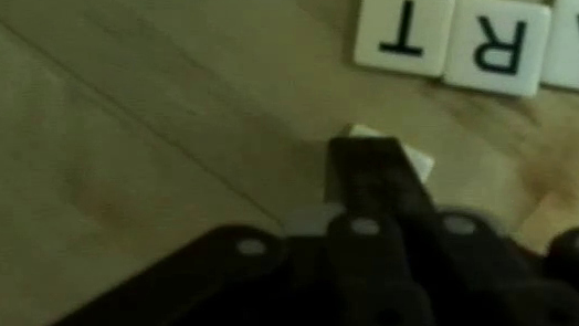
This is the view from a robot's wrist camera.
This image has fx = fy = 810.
Depth to point (108, 165), please. [mm] Roughly is fine. 191 mm.
I'd like the distance from the camera to point (562, 54). [mm] Roughly is fine. 167 mm.
How far does the camera sit from point (416, 143), in mm? Roughly is fine. 179 mm.
distance from camera to point (514, 83), in mm? Roughly is fine. 170 mm.
How far back from the lens is point (125, 12), in mm? Roughly is fine. 182 mm.
What's the camera's distance to point (114, 91), in mm? Roughly is fine. 186 mm.
What's the distance from my viewpoint to point (419, 113), in mm? Roughly is fine. 178 mm.
